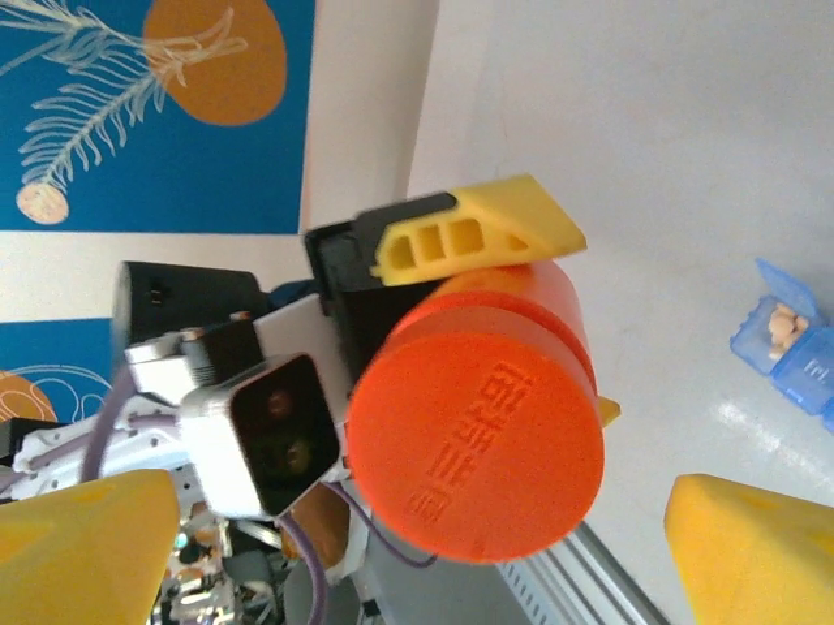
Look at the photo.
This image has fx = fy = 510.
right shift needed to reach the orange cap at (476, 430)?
Yes.
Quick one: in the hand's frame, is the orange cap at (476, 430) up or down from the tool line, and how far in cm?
1.0 up
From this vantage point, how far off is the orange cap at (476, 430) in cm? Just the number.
9.5
